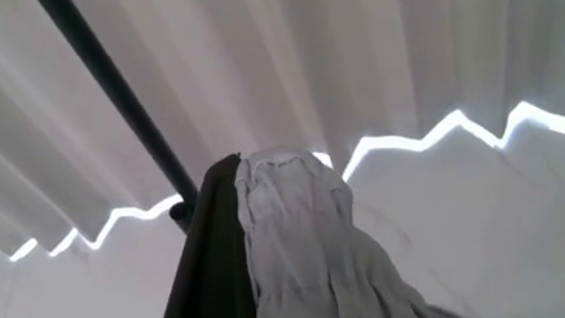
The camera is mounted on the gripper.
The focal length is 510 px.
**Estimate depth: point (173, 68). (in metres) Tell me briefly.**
The camera is 1.21 meters from point (173, 68).

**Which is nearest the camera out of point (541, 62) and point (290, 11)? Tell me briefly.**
The closer one is point (290, 11).

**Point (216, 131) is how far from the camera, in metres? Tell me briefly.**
1.39 meters or so.

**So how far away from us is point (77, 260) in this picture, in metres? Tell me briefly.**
1.54 meters from the camera.

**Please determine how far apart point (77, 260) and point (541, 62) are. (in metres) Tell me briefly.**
Just about 1.39 meters.

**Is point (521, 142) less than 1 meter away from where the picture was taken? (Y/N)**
N.

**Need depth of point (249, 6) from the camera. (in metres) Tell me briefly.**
I'd estimate 1.09 meters.

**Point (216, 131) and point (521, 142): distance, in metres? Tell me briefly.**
The distance is about 0.78 meters.

